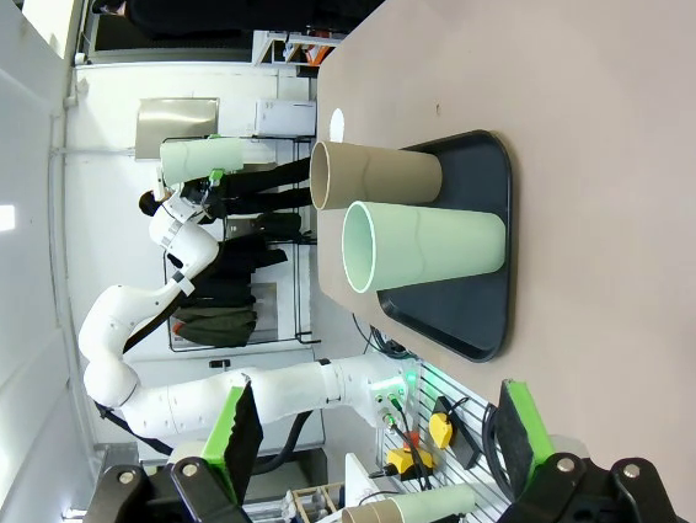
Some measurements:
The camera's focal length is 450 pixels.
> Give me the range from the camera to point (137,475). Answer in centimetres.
about 9.7 centimetres
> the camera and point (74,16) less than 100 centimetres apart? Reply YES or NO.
NO
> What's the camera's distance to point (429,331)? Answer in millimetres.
about 599 millimetres
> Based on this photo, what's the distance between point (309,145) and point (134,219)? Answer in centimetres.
about 185.0 centimetres
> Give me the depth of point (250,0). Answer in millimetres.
about 1955 millimetres
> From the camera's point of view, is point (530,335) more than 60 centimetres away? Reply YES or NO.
NO
